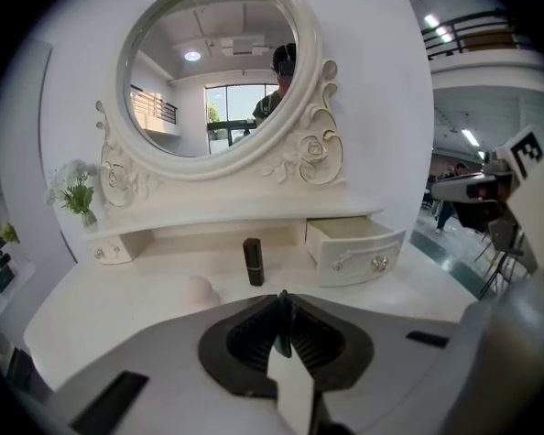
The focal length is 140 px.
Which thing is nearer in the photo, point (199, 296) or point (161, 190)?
point (199, 296)

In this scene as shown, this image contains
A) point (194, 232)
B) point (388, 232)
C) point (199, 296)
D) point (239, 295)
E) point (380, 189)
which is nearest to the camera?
point (199, 296)

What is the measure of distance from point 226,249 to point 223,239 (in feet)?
0.14

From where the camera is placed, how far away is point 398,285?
0.16m

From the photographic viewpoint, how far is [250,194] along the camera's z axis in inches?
12.78

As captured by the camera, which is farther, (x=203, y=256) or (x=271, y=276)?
(x=203, y=256)

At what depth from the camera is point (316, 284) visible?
19.0 cm

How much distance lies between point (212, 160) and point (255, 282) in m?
0.26

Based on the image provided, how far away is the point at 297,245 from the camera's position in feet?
0.92

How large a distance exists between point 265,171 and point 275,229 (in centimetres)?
14.3

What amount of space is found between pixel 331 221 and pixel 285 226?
0.14 metres

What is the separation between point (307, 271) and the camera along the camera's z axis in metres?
0.22

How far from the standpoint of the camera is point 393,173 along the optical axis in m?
0.40

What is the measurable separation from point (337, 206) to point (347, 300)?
6.22 inches

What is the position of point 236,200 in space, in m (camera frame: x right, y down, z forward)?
(-0.076, -0.038, 0.294)

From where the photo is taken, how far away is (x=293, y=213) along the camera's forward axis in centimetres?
22.0

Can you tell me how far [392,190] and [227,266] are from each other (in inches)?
24.13

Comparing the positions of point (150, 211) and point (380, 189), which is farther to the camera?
point (380, 189)

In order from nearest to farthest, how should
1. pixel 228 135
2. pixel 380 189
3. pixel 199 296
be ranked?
pixel 199 296, pixel 228 135, pixel 380 189

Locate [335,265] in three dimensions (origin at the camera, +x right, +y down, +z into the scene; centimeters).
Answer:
(8.5, 6.4, 16.7)

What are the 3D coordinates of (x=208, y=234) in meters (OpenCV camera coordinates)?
(-0.163, 0.043, 0.334)

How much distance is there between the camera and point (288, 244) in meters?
0.29

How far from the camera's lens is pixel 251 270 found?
0.18 metres
